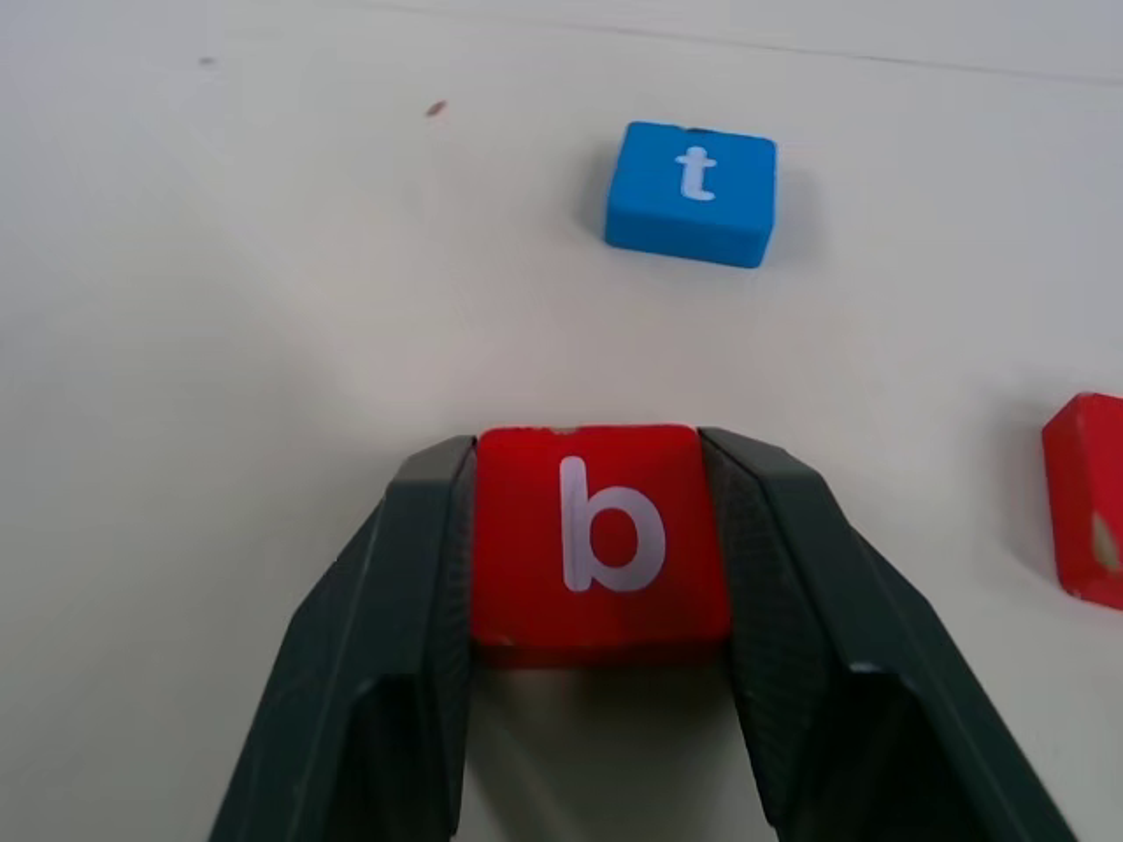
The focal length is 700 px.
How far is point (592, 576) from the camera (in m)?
0.09
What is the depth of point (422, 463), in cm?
8.9
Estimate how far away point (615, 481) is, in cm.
9.4
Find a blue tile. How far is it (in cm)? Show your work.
Position in the image: (692, 193)
Opposite edges: (612, 182), (773, 205)
Apparent size = sqrt((773 - 612)^2 + (205 - 182)^2) = 163 px
True size ≈ 3.1 cm
Distance = focal length * true size / apparent size = 700 * 3.1 / 163 = 13.3 cm
